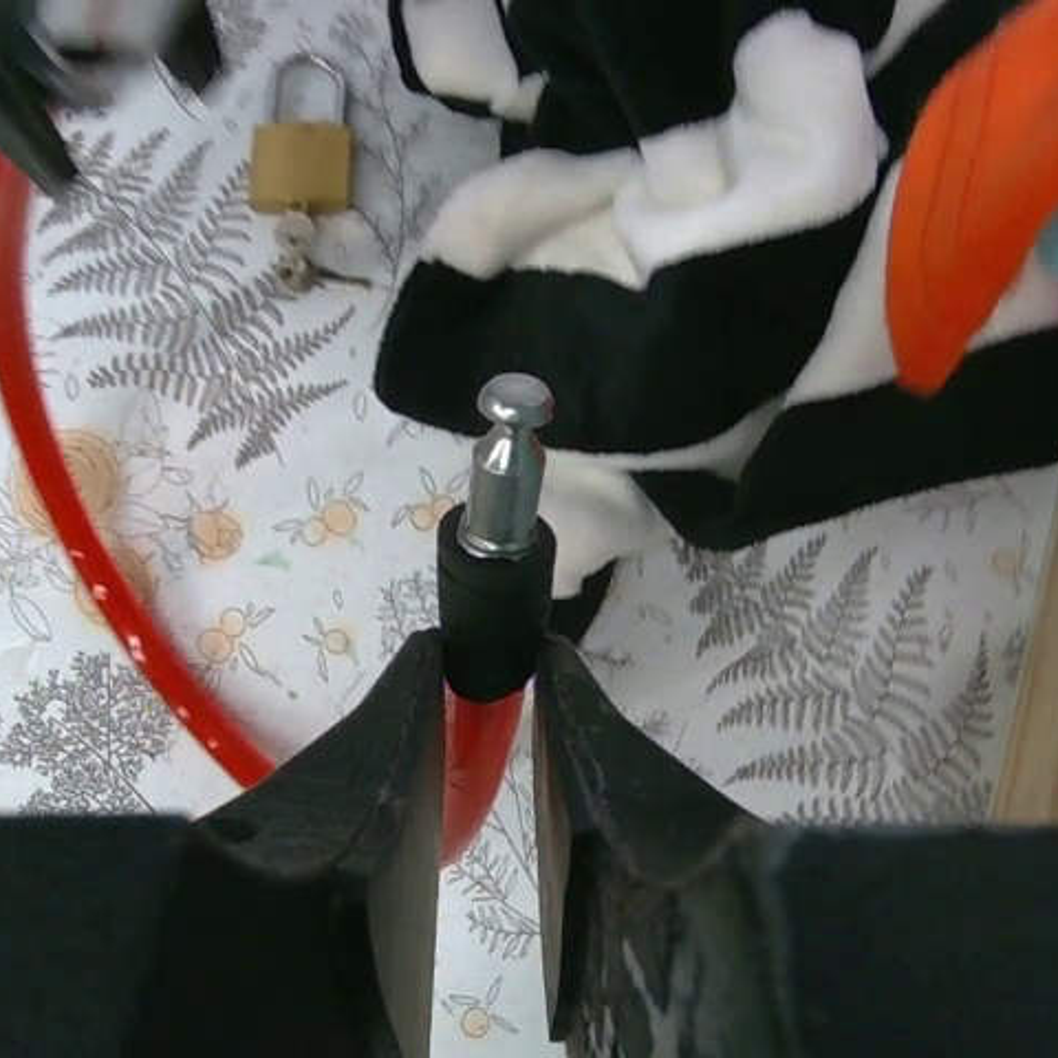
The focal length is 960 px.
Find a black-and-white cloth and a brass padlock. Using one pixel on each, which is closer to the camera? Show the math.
Black-and-white cloth: pixel (646, 270), depth ≈ 26.2 cm
Brass padlock: pixel (303, 148), depth ≈ 34.4 cm
Comparison: 26.2 < 34.4
Answer: black-and-white cloth
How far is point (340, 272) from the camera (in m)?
0.350
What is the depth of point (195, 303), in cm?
34.9
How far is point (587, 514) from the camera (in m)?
0.290
